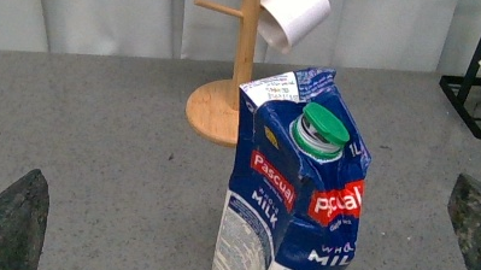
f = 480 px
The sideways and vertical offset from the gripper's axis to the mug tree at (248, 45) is 4.4 centimeters to the right and 14.6 centimeters down.
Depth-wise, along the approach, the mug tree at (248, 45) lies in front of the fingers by 41.2 centimeters.
